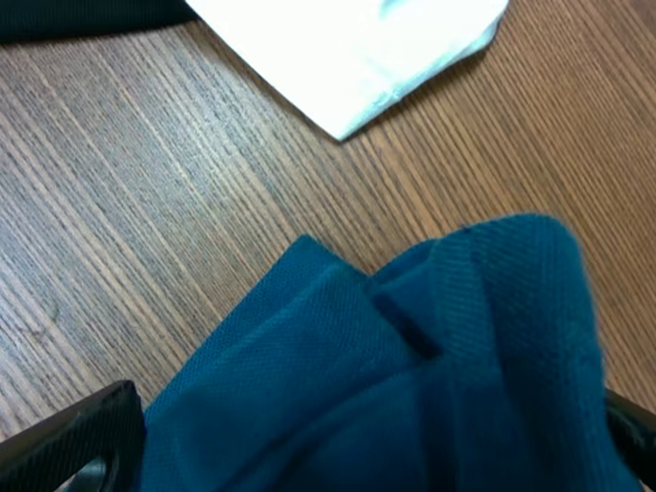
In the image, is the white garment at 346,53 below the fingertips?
no

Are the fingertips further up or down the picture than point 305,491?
up

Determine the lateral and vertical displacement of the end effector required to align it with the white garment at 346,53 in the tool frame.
left by 0.3 cm; up by 6.6 cm

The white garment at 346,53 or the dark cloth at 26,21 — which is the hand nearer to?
white garment

